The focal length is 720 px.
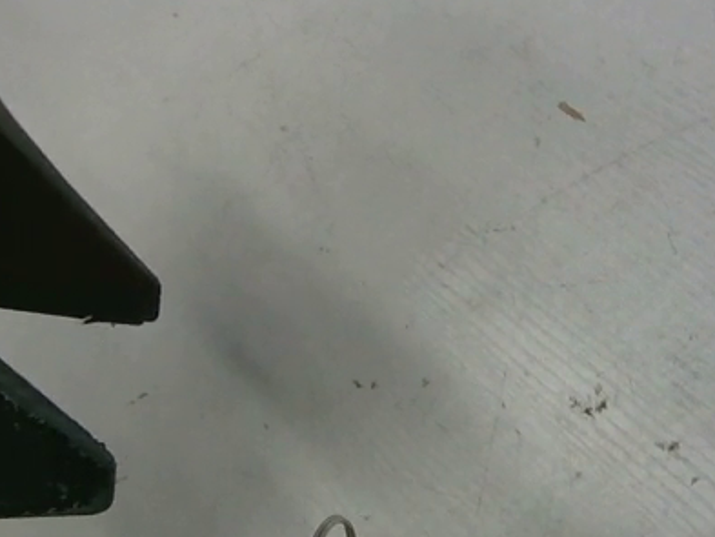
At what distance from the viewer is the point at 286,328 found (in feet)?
0.89

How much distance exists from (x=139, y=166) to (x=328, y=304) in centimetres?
11.9

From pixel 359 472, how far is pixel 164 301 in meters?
0.11

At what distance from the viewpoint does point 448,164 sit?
26.6 centimetres

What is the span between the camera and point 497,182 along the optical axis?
0.846 feet

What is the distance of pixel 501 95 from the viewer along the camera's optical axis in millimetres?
267

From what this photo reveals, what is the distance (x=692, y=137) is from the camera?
24.0 centimetres

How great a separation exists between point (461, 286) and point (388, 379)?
41 millimetres

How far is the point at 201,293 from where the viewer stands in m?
0.29

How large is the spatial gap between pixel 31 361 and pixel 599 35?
26.7cm

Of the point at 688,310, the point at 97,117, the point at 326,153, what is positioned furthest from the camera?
the point at 97,117

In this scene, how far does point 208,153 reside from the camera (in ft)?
1.01

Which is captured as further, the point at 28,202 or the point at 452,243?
the point at 452,243

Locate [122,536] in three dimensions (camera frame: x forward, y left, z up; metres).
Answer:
(0.269, 0.091, -0.104)

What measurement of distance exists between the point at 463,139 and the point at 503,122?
0.01m

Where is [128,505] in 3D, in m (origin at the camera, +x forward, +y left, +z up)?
(0.272, 0.090, -0.093)

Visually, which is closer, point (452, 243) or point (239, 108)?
point (452, 243)

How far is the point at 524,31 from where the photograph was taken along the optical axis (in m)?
0.27

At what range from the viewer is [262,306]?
276 mm

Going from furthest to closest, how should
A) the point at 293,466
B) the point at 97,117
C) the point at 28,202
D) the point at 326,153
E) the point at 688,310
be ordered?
the point at 97,117
the point at 326,153
the point at 293,466
the point at 688,310
the point at 28,202

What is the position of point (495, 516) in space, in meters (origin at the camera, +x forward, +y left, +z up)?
(0.226, -0.043, -0.077)

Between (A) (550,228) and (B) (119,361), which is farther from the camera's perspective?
(B) (119,361)

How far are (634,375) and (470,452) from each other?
0.06 metres
